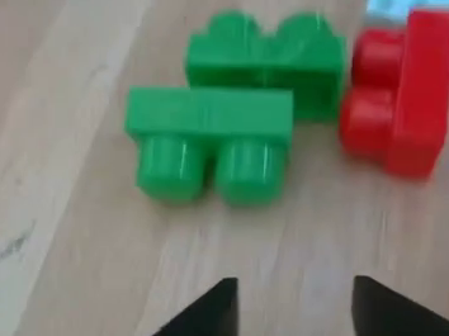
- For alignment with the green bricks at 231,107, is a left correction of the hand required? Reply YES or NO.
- YES
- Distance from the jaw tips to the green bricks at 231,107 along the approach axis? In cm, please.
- 6.1 cm
